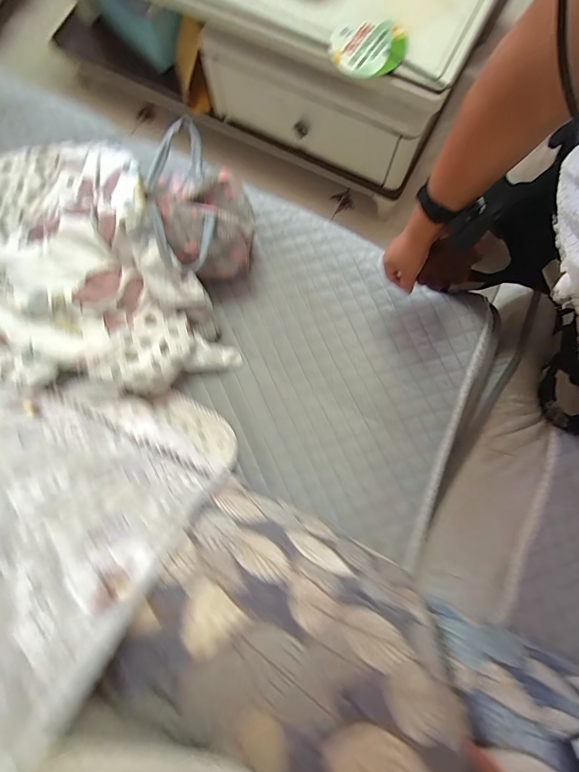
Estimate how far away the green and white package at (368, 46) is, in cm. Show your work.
Edge pixels: (328, 50), (407, 50)
Real size ≈ 17.2 cm
Size in the image = 407 − 328 = 79 px
Focal length ≈ 350 px
Depth = focal length × real size ÷ size in the image = 350 × 17.2 ÷ 79 = 76.2 cm
